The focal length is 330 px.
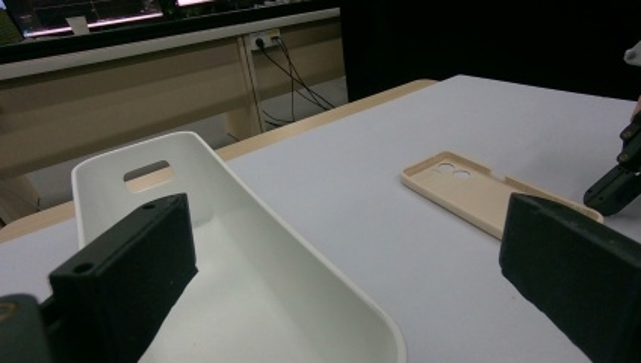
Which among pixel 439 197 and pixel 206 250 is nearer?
pixel 206 250

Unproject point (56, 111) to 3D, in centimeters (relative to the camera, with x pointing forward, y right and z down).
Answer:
(139.2, -113.0, -30.6)

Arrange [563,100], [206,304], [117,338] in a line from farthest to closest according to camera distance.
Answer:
[563,100], [206,304], [117,338]

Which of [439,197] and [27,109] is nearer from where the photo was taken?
[439,197]

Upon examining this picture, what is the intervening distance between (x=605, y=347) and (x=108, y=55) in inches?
67.08

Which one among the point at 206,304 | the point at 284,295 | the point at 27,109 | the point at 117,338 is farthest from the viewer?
the point at 27,109

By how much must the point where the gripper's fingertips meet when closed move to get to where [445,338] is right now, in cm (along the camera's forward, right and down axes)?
(9.2, 6.9, 9.0)

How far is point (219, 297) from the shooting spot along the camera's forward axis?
0.825ft

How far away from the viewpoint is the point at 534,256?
0.255ft

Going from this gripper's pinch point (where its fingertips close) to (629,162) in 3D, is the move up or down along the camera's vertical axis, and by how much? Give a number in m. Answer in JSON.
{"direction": "up", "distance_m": 0.024}

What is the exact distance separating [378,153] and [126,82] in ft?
4.916

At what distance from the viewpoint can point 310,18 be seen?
68.20 inches

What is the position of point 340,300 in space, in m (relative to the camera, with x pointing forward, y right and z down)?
(0.146, 0.009, 0.052)

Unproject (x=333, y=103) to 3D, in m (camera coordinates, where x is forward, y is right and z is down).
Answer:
(2.482, 0.097, -0.596)

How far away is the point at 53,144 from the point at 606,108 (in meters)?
1.858

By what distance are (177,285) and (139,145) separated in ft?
0.790

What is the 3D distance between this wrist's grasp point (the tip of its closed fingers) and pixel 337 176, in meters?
0.277

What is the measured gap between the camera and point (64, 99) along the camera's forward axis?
1388 millimetres

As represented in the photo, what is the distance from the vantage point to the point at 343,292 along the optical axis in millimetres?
139

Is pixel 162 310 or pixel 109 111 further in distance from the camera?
pixel 109 111

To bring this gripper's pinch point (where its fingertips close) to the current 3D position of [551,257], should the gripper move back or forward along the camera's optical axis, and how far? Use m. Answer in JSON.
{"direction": "back", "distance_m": 0.041}

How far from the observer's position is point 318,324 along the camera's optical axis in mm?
188

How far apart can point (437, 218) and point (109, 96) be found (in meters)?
1.645

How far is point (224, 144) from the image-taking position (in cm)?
223.5

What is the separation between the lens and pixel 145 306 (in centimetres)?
6.9

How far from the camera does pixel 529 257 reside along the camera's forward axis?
7.9 centimetres

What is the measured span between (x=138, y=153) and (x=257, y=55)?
1.574 metres
